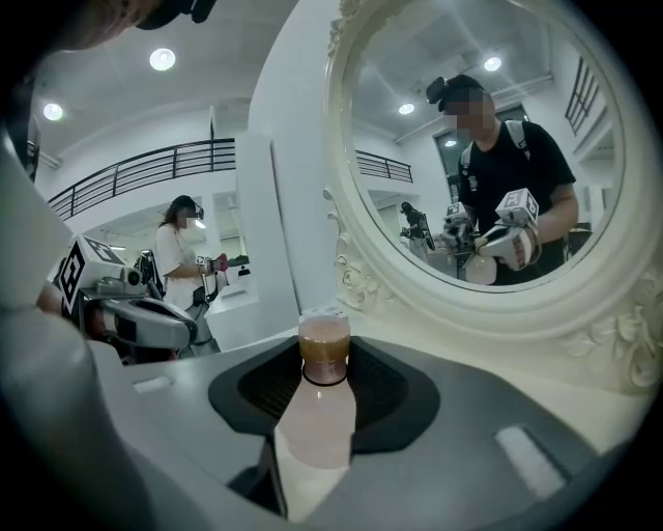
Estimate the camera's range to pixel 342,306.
Pixel 342,306 sits about 0.419 metres away.
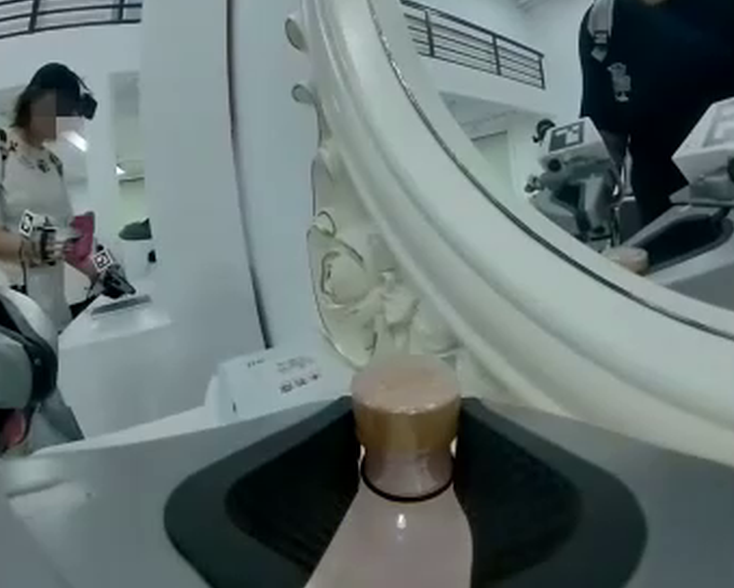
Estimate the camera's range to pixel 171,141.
Pixel 171,141 sits about 0.749 metres away.
